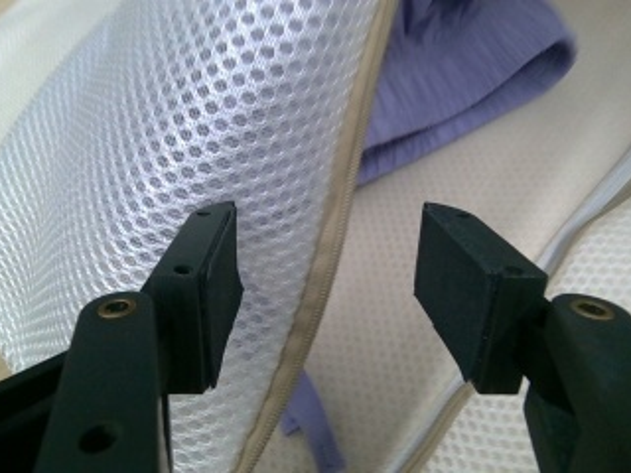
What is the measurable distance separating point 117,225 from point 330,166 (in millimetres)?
60

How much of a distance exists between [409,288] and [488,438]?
60mm

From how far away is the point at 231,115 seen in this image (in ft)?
0.35

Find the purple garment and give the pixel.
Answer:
[464, 60]

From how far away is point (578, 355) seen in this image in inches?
2.44

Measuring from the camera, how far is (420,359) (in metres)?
0.16

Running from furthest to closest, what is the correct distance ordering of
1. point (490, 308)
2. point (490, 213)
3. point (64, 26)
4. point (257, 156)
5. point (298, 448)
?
point (64, 26) > point (490, 213) > point (298, 448) > point (257, 156) > point (490, 308)

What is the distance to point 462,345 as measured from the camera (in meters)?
0.09

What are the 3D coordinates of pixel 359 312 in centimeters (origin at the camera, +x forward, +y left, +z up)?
(17.7, -1.8, -3.1)

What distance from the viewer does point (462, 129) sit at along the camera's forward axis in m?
0.21

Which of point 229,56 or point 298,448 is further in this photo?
point 298,448

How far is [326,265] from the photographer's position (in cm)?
12.2

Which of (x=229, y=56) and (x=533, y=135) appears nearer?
(x=229, y=56)

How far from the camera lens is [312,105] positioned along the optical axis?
0.374 feet

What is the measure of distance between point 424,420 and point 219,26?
0.14 metres

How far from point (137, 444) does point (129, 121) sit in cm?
10.6

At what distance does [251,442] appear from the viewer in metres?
0.12

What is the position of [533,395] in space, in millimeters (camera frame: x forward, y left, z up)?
(74, -37, -27)
